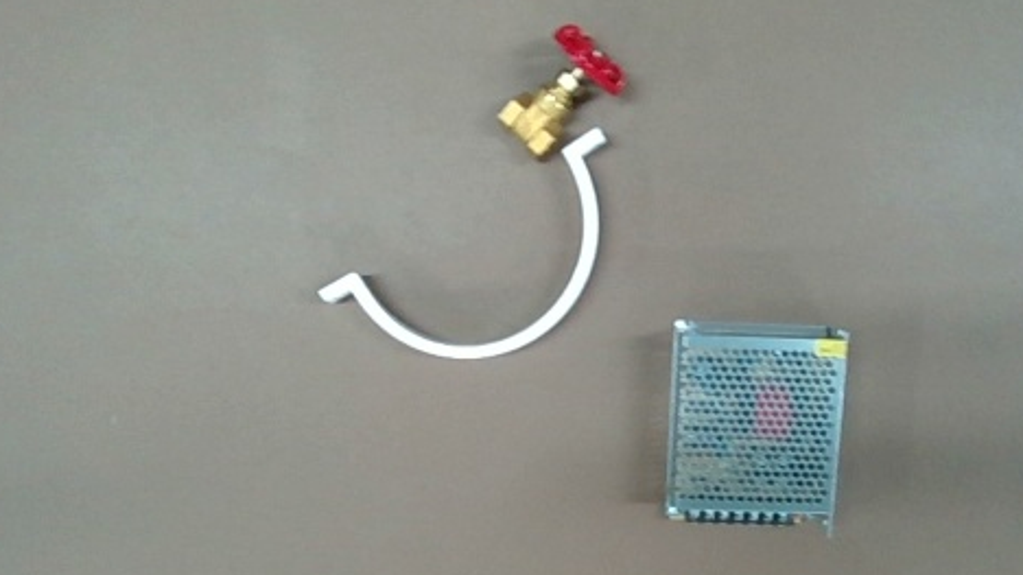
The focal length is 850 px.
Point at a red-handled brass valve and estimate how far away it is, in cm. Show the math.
Position in the image: (536, 116)
Edges: (517, 133), (599, 51)
Span in pixels = sqrt((599 - 517)^2 + (133 - 51)^2) = 116 px
Actual span ≈ 6.7 cm
Depth = focal length * actual span / span in pixels = 850 * 6.7 / 116 = 49.1 cm
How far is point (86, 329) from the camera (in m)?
0.546
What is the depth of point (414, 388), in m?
0.551
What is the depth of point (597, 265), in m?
0.540
